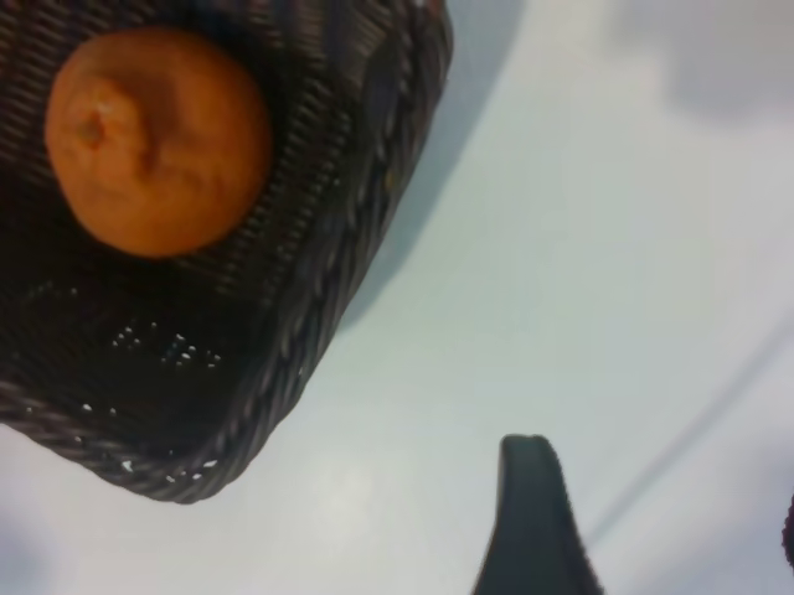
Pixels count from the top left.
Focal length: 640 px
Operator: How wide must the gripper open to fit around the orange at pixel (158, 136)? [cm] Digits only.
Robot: 7.7
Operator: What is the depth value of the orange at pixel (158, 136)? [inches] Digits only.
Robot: 8.6
